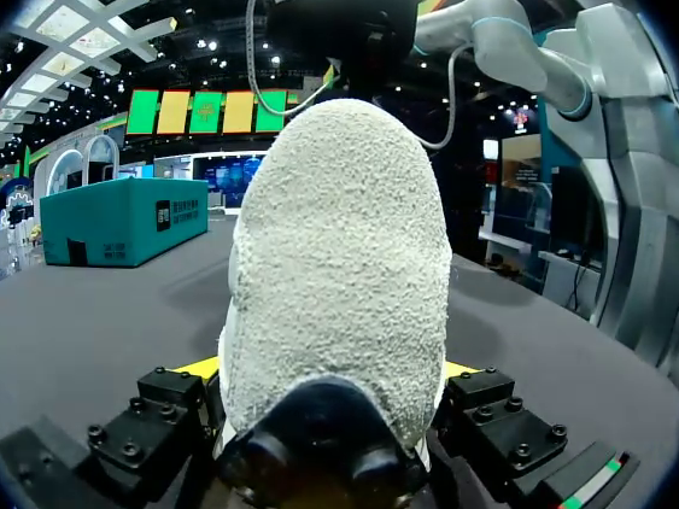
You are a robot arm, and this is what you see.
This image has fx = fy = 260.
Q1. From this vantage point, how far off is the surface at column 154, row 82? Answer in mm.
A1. The camera is 3639 millimeters from the surface at column 154, row 82.

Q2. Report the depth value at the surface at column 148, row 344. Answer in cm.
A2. About 14.5 centimeters from the camera.

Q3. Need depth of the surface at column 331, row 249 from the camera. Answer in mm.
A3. Close to 67 millimeters.

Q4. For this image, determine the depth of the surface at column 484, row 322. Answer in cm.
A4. I'd say 22.0 centimeters.

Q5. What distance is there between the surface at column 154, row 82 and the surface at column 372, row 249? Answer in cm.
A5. I'd say 678.6 centimeters.

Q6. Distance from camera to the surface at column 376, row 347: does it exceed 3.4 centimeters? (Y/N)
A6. Y

